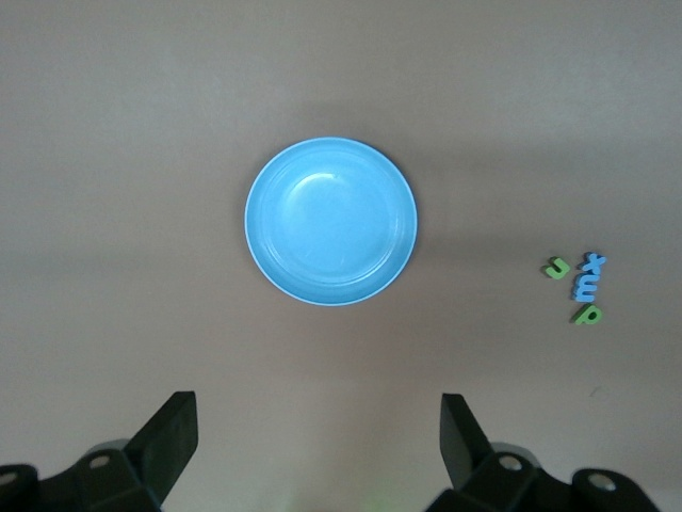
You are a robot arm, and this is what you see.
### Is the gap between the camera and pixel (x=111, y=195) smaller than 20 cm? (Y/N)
N

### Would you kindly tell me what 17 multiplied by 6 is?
17 multiplied by 6 is 102.

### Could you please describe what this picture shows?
A round, shiny item rests on a plain greyish surface with some small colourful letter shapes to its right, and dark gripper parts are visible at the bottom.

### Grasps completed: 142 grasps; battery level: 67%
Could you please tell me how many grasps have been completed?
142 grasps.

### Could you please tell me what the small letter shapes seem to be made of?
Possibly plastic or foam.

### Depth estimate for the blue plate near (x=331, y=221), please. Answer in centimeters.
roughly 49.9 cm

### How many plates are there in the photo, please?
There is one plate.

